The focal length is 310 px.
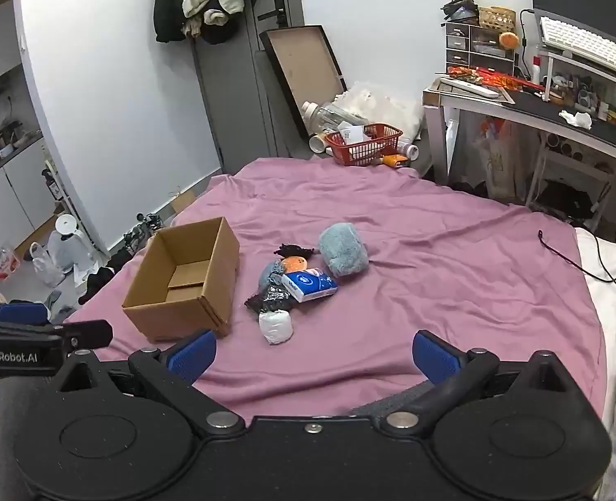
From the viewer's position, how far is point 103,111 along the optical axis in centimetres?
114.8

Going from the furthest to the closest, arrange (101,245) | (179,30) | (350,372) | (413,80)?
(101,245), (179,30), (413,80), (350,372)

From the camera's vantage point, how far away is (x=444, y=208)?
595mm

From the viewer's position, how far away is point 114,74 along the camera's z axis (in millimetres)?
1109

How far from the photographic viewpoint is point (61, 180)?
117.2 centimetres

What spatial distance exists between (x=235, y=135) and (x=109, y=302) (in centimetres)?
139.0

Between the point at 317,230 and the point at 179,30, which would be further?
the point at 179,30

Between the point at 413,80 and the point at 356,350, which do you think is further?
the point at 413,80

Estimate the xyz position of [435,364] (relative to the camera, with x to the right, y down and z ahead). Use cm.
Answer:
(4.6, 4.1, 9.8)

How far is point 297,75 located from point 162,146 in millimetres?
957

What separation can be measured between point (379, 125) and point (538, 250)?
2.043ft

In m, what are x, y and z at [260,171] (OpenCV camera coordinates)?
(-0.134, -0.225, 0.848)

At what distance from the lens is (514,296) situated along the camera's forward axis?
15.97 inches

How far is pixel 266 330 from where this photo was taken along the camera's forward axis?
0.412m

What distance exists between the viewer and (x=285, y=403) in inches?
13.69

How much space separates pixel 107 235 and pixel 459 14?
180.9 centimetres

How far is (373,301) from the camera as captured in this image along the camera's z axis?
44.6 centimetres

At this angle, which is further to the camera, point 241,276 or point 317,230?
point 317,230

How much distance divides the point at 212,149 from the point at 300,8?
3.524 ft

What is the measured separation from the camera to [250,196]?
0.749 m

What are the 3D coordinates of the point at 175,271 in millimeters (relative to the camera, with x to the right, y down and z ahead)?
(-273, 41, 594)

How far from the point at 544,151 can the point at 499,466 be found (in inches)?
39.32

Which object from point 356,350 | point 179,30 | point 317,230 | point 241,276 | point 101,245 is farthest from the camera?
point 101,245
